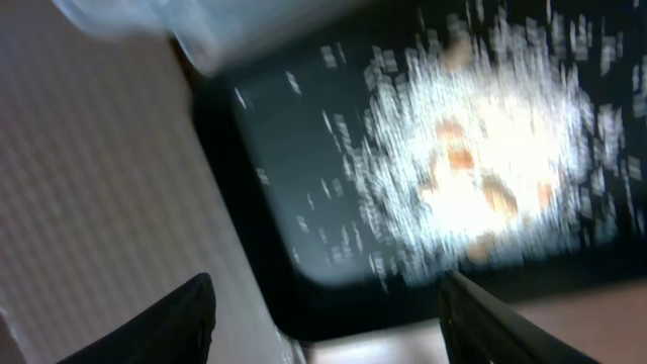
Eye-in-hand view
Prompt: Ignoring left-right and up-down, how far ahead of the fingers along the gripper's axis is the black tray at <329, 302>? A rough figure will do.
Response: 11 cm along the approach axis.

